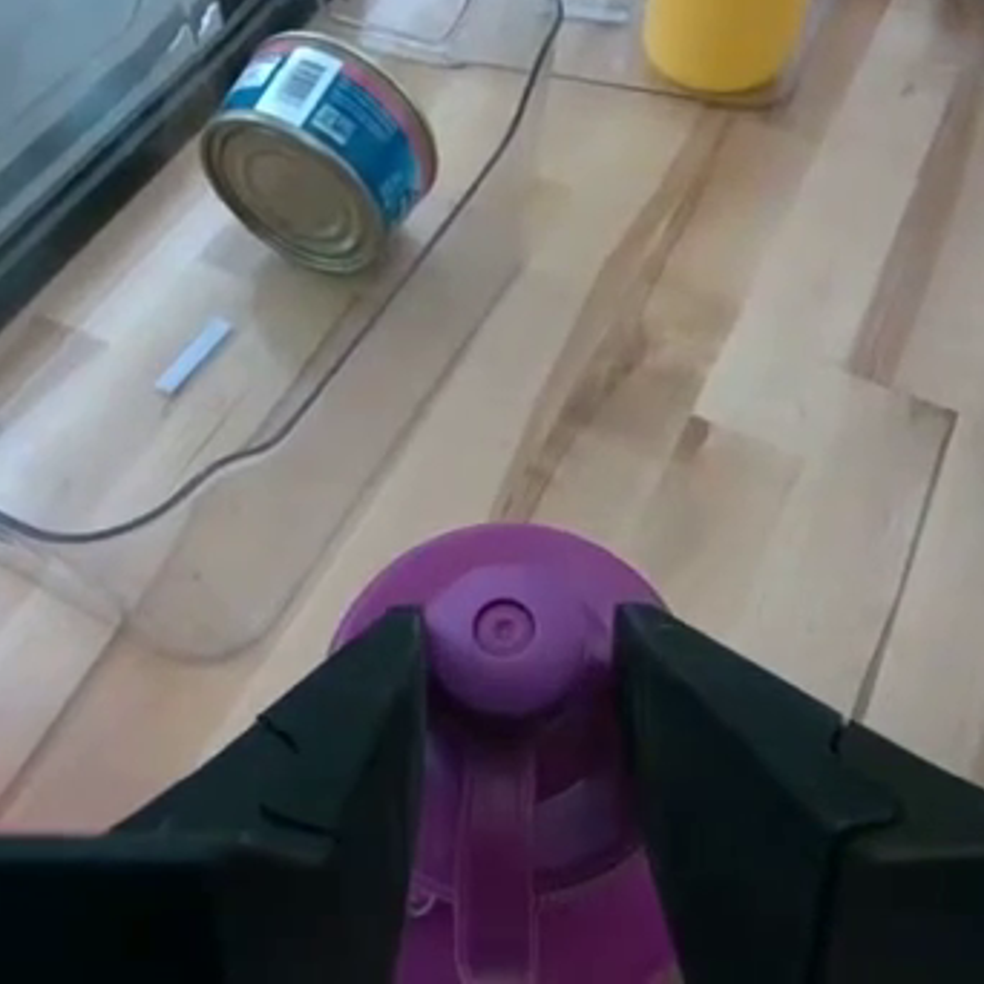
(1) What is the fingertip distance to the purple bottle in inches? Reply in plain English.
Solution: Measured at the fingertips, my distance to the purple bottle is 1 inch.
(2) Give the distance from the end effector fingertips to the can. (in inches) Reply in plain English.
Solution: The can is located 10 inches from the end effector's fingertips.
